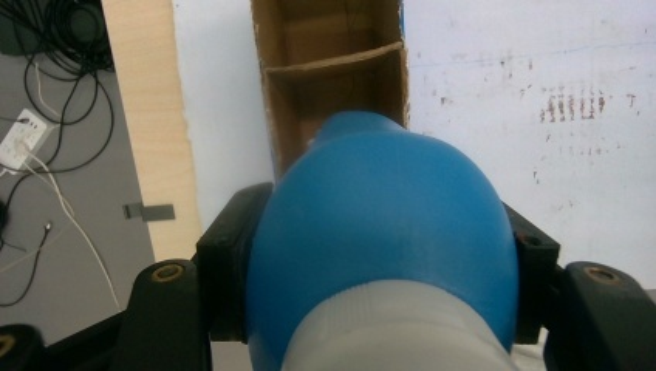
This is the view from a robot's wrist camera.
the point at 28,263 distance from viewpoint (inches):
47
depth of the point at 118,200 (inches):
45
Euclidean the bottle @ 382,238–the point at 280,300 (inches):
1
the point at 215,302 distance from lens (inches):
3
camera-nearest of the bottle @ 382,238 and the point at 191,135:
bottle @ 382,238
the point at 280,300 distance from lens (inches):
3
